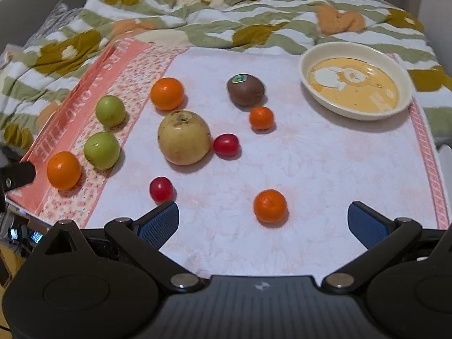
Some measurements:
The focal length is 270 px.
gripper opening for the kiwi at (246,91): 5.6 cm
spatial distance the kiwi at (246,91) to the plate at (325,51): 18.8 cm
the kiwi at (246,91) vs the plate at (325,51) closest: The kiwi
